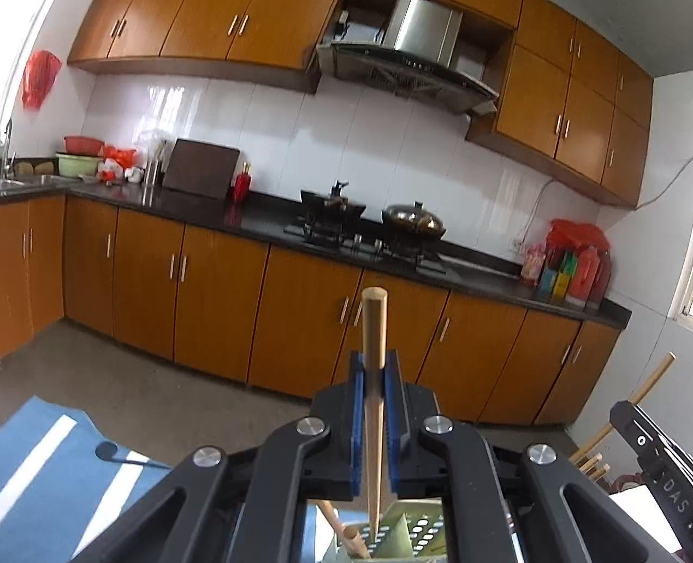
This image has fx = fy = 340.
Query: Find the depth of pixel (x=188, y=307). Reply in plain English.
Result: The z-distance from the camera to pixel (x=188, y=307) is 1.383 m.
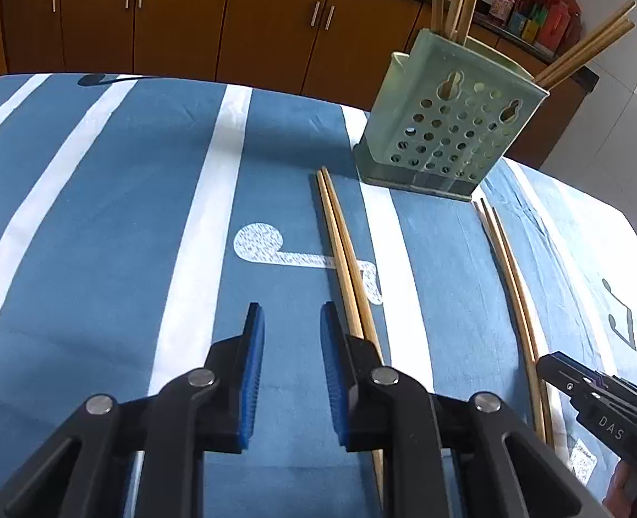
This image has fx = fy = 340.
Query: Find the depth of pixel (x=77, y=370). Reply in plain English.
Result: The z-distance from the camera to pixel (x=77, y=370) is 0.136 m.
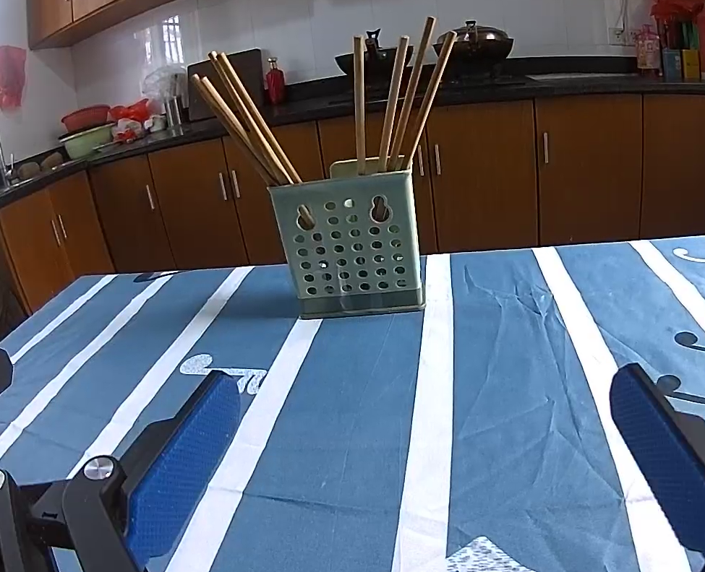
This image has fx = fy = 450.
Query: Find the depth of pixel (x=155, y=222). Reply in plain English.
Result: The z-distance from the camera to pixel (x=155, y=222) is 1.837 m.
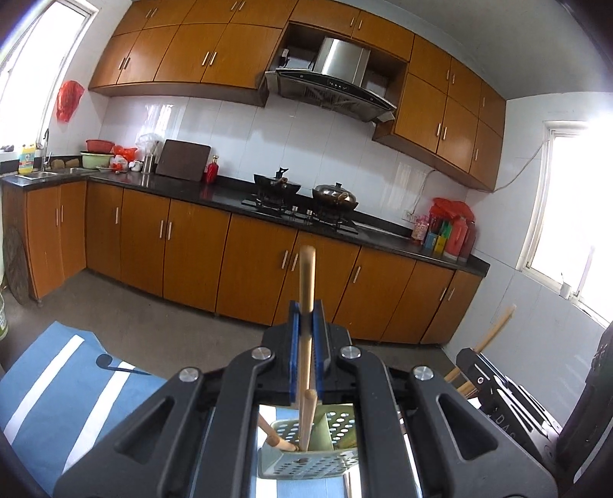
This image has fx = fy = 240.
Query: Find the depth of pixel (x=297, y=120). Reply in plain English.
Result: The z-distance from the camera to pixel (x=297, y=120) is 1.642 m.
